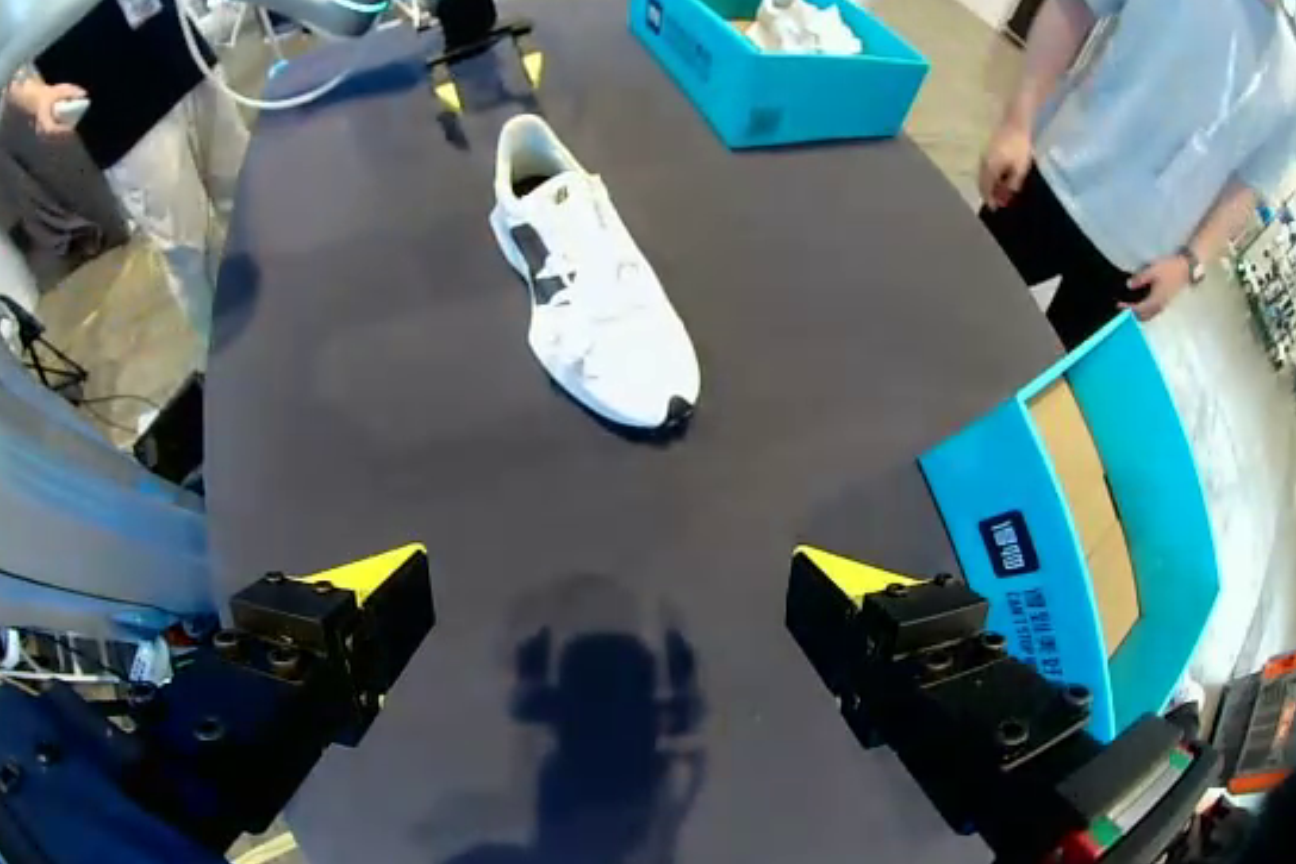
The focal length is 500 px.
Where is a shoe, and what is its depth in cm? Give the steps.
Pixel: (608, 334)
Endpoints: (533, 308), (636, 249)
Size in the image = √((636 - 533)² + (308 - 249)²) = 119 px
True size ≈ 9.3 cm
Distance from the camera = focal length × true size / size in the image = 500 × 9.3 / 119 = 39.1 cm
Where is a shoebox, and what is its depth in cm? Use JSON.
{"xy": [692, 1], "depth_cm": 48.9}
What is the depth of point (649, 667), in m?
0.32
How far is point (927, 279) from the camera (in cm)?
48.6
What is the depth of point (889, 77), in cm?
48.9
